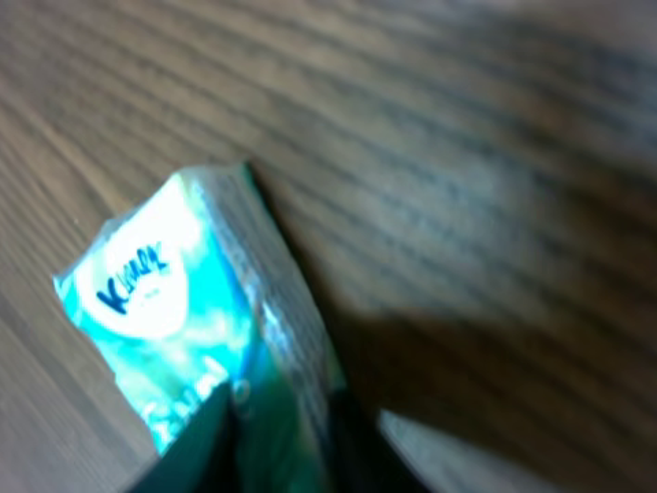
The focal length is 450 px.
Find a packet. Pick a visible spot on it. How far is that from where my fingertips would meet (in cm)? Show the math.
Where the fingertips would meet: at (288, 407), depth ≈ 9.5 cm
Packet: at (185, 295), depth ≈ 8.8 cm
Ahead = object depth - fingertip depth = 8.8 - 9.5 = -0.7 cm
Right of the fingertips ≈ -2.0 cm
Down from the fingertips ≈ -2.5 cm
Straight-line distance = sqrt(ahead^2 + right^2 + down^2) = sqrt((-0.7)^2 + (-2.0)^2 + (-2.5)^2) = 3.3 cm
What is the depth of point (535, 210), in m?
0.079
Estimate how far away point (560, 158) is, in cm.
7.6
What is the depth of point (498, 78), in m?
0.078
